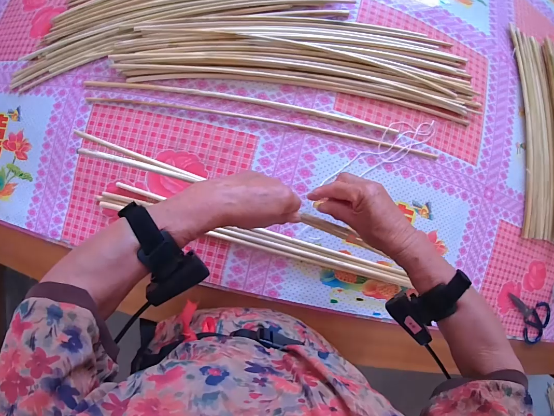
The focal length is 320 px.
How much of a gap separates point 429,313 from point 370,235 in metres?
0.12

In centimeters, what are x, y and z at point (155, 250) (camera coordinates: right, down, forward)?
(-11.1, 3.7, 27.3)

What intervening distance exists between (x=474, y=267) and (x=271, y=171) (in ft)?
1.37

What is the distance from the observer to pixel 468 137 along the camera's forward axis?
0.50 m

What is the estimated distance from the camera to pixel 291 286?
0.49m

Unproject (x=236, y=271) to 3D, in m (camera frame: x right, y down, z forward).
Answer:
(-0.061, 0.096, 0.478)

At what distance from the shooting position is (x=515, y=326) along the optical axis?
0.53 metres

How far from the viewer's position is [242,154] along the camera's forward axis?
1.562 feet

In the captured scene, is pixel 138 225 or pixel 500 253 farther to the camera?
pixel 500 253

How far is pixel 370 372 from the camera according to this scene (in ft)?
5.34

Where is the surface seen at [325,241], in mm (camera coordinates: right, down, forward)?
(75, 51, 492)

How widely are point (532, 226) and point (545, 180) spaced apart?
0.371 ft

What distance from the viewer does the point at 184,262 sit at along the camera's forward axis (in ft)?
1.04

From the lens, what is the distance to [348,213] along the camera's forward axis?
14.35 inches

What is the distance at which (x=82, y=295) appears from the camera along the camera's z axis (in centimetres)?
23.3

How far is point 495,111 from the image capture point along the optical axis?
0.51 metres

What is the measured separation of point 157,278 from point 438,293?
302 millimetres

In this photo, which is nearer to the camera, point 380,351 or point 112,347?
point 112,347

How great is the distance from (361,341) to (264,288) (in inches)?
7.83

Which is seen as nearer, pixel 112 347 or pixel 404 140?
pixel 112 347

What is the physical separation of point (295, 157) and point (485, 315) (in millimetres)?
340
